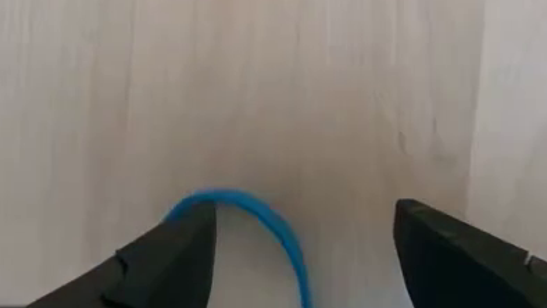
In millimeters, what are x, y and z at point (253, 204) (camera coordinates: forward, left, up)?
(127, 6, -14)

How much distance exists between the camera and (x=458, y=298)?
3.14 inches

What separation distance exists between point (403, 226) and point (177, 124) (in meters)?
0.069

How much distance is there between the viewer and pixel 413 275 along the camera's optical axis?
9.8 cm

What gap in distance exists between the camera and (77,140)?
5.31 inches

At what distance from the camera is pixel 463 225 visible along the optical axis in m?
0.090

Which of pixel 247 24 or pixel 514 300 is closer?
pixel 514 300

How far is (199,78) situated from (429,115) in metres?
0.065

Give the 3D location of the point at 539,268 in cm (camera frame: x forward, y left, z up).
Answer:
(7.2, -4.2, -1.8)

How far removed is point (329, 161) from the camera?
12.5 cm

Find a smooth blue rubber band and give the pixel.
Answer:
(285,239)

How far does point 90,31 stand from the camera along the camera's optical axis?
13.2cm

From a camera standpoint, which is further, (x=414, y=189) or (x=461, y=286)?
(x=414, y=189)

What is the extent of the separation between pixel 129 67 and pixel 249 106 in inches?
1.50

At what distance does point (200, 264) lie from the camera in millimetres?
90

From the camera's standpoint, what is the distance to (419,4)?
0.391 ft

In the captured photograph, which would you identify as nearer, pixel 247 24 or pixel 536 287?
pixel 536 287

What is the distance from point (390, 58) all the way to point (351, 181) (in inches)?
1.37
